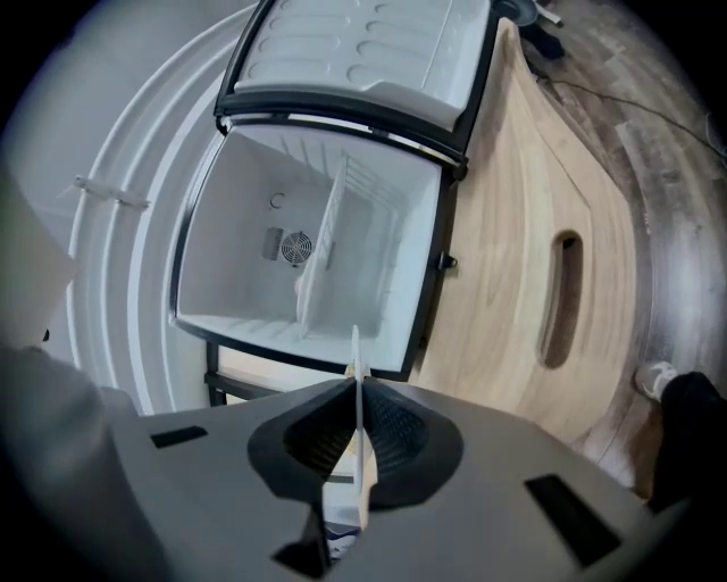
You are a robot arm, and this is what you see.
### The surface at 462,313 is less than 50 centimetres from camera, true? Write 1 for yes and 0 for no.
1

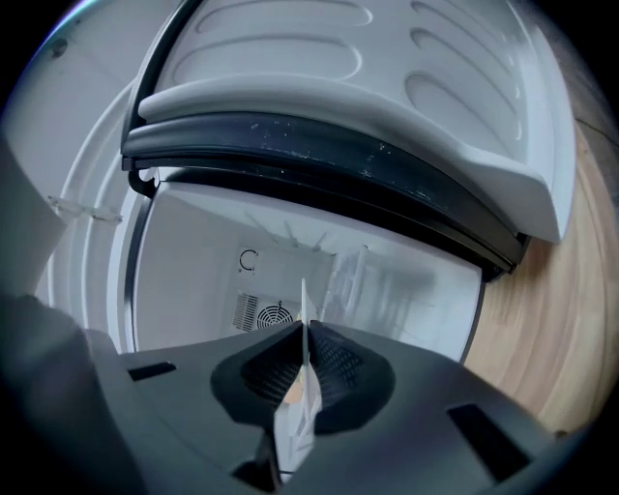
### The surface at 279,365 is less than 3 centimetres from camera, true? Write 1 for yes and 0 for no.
0

